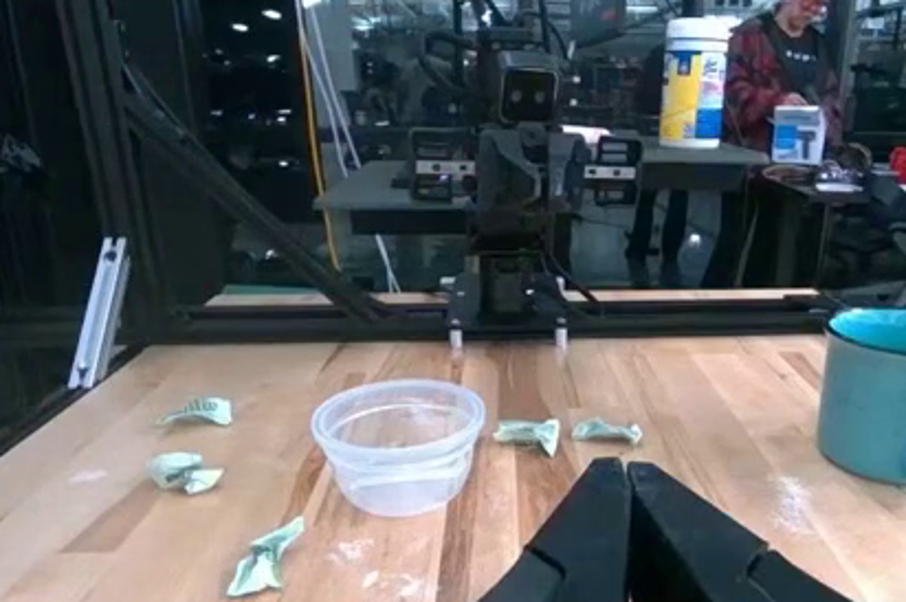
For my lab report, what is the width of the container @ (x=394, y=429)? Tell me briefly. The container @ (x=394, y=429) is approximately 9.0 cm in width.
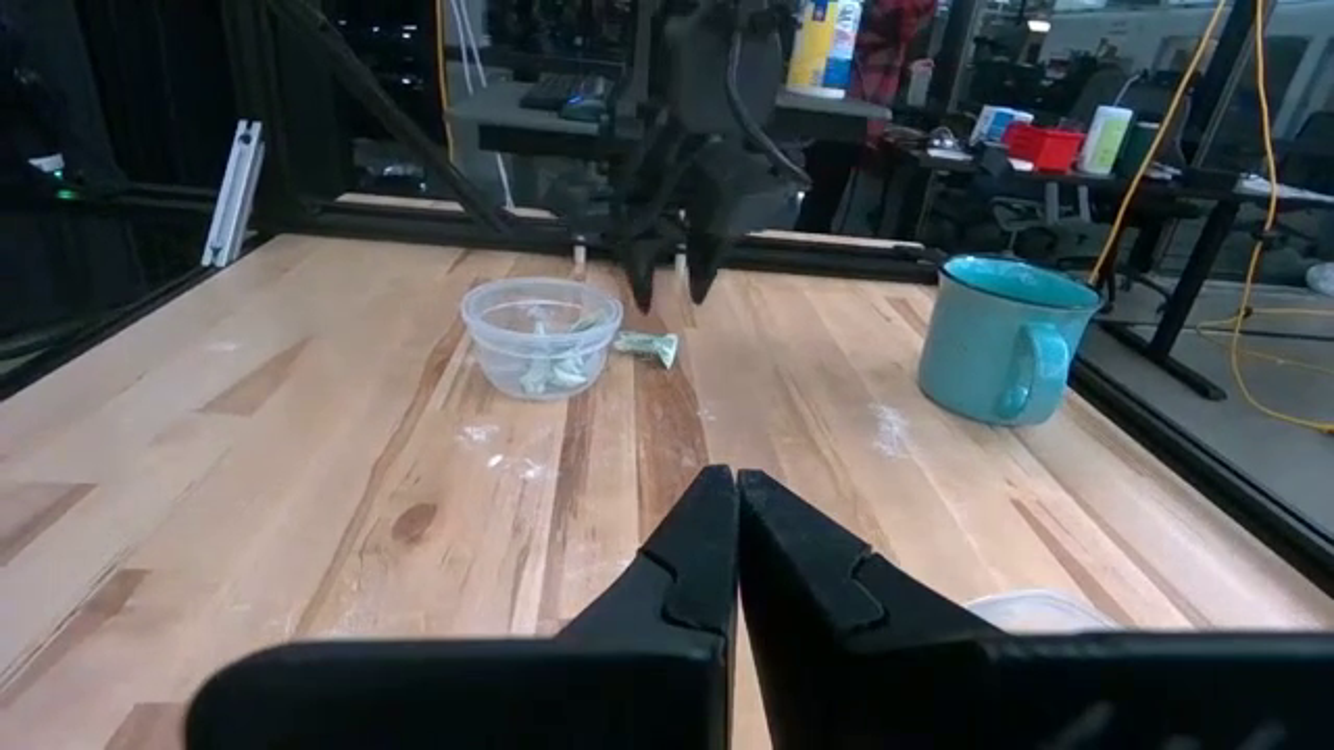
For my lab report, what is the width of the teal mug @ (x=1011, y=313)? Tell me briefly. The teal mug @ (x=1011, y=313) is approximately 9.5 cm in width.
